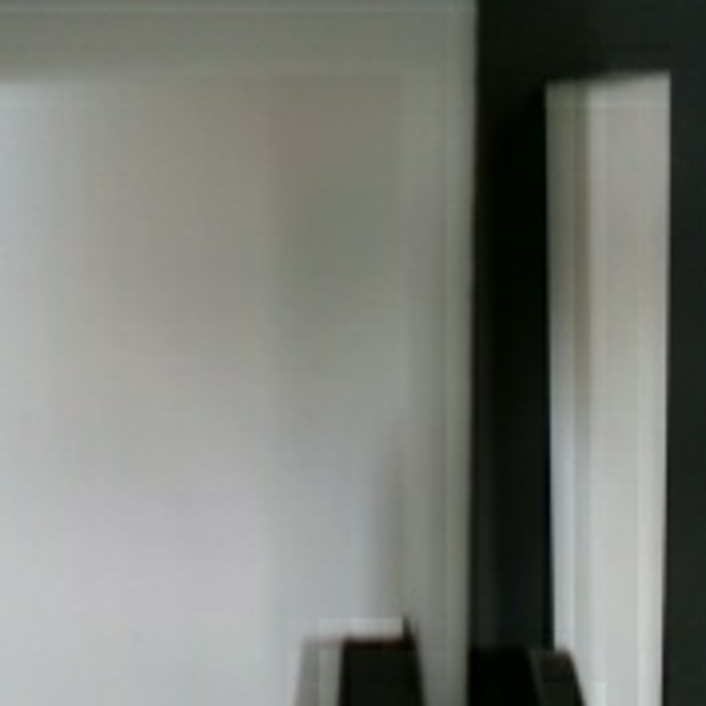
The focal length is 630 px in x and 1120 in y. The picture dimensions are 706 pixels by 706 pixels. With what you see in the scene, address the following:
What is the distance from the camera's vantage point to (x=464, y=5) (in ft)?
0.566

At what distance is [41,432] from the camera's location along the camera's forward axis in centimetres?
14.3

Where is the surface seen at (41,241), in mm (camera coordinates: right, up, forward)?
(-66, 13, 139)

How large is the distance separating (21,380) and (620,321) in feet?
0.466

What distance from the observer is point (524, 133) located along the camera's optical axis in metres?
0.179

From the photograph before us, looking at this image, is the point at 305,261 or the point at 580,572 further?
the point at 580,572

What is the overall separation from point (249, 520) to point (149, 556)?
2.3cm

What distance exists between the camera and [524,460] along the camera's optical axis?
19.2 centimetres

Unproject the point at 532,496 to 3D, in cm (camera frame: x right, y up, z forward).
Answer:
(5.6, -2.5, 19.4)

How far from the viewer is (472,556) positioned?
19.6cm

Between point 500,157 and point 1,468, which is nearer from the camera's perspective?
point 1,468

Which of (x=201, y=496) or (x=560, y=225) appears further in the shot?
(x=560, y=225)

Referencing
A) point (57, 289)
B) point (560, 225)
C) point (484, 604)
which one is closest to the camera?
point (57, 289)

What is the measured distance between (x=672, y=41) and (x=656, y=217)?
0.042 metres

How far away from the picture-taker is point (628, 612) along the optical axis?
17.3cm

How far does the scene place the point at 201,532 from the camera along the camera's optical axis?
14.5 cm

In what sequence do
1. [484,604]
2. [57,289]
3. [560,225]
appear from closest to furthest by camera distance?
[57,289]
[560,225]
[484,604]

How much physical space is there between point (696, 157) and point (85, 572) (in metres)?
0.177

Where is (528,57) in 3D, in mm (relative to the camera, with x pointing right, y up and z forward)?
(50, 47, 176)

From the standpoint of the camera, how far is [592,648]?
177 millimetres

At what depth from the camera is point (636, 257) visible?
15.7 cm
